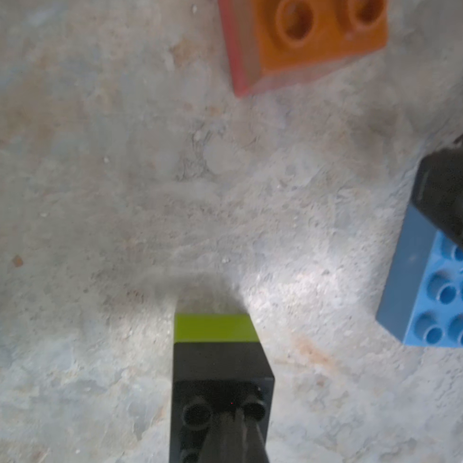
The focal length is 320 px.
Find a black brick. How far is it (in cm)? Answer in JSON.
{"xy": [218, 368], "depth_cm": 9.6}
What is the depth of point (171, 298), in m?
0.120
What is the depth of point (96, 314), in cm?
11.7
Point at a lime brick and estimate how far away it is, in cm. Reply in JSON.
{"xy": [216, 328], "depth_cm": 11.5}
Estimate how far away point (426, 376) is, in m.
0.153
